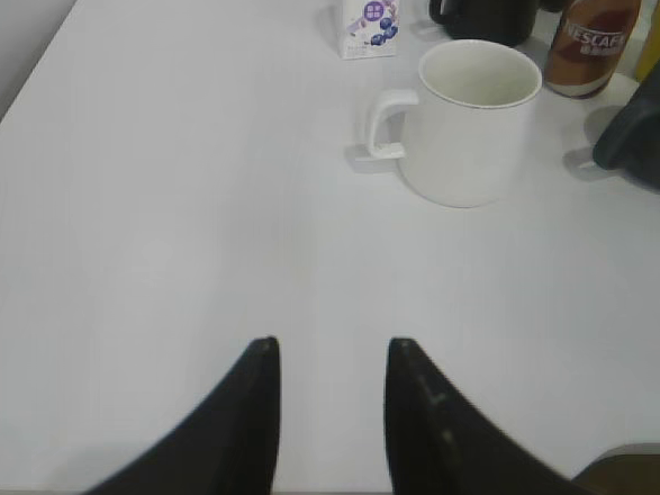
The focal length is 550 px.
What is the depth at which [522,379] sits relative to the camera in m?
0.32

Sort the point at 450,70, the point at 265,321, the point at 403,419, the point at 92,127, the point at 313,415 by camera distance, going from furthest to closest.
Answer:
the point at 92,127 > the point at 450,70 > the point at 265,321 > the point at 313,415 > the point at 403,419

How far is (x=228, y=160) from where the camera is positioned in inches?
16.98

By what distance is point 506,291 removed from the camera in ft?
1.16

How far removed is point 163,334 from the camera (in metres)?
0.33

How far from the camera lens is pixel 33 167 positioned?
42.4cm

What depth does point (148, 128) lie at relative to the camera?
1.495ft

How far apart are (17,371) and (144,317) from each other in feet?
0.24

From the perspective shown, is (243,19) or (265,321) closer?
(265,321)

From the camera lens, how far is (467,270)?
36.4 cm

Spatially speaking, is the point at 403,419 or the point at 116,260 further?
the point at 116,260

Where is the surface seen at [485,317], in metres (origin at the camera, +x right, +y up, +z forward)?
(0.094, -0.043, 0.341)

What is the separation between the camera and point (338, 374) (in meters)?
0.32

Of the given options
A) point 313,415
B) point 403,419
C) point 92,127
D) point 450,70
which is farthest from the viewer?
point 92,127

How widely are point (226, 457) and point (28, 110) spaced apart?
486mm

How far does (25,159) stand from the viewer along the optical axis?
1.408 ft

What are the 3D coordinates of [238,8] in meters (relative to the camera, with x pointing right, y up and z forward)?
(-0.098, 0.257, 0.589)

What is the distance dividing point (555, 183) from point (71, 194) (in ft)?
1.18

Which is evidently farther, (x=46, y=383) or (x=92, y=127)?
(x=92, y=127)

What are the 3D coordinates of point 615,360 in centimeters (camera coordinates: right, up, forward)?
(16.3, -6.4, 32.4)

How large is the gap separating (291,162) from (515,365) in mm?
219

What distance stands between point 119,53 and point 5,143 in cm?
14.7

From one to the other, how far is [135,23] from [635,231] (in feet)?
1.64
